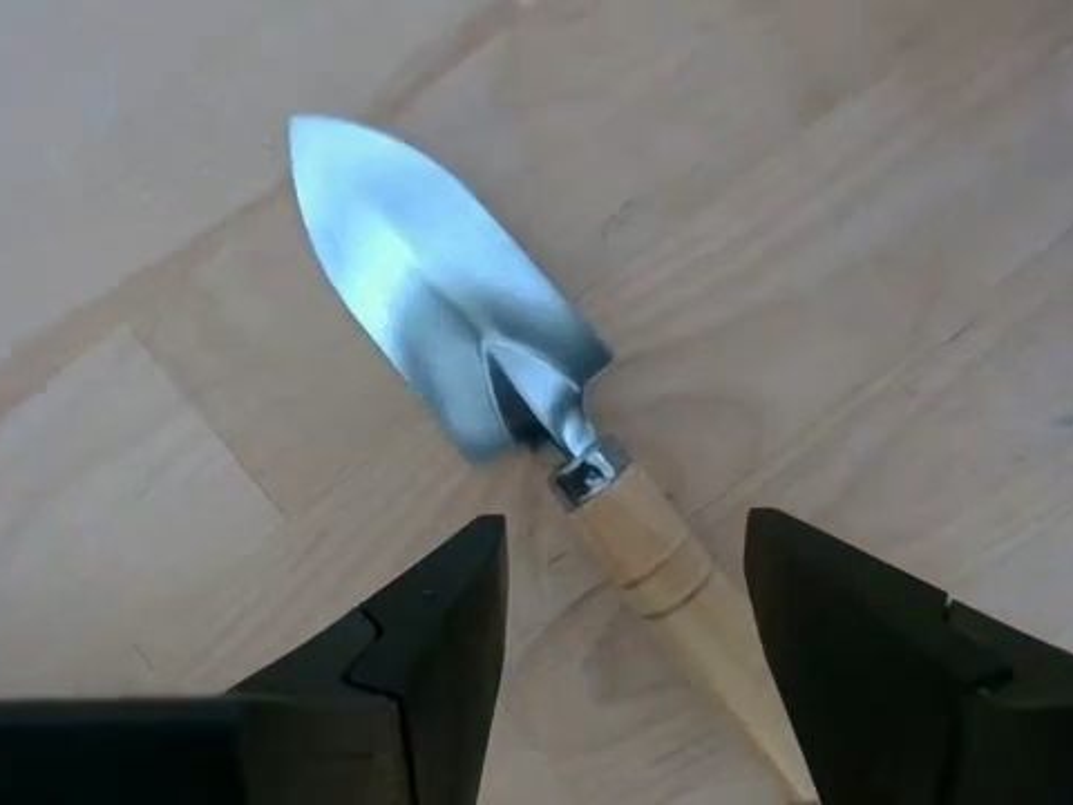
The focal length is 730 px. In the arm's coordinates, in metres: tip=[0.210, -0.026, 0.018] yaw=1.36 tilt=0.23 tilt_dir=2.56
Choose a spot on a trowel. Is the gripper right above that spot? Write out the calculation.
Trowel: at (501, 414)
Going straight down, the gripper lands at: (609, 516)
Offset right in the image: about -0.017 m
Offset up in the image: about 0.017 m
Image right, in the arm's axes = (cos(yaw), sin(yaw)) = (cos(1.36), sin(1.36)) = (0.209, 0.978)
Image up, in the arm's axes = (-sin(yaw), cos(yaw)) = (-0.978, 0.209)
Move = offset right * image right + offset up * image up = -0.017 * (0.209, 0.978) + 0.017 * (-0.978, 0.209) = (-0.020, -0.013) m
New position = tip + move = (0.210, -0.026) + (-0.020, -0.013) = (0.190, -0.039) m
Distance to move = sqrt((-0.020)^2 + (-0.013)^2) = 0.024 m
Lined up (within 0.02 m)? 0.024 >= 0.02, so no
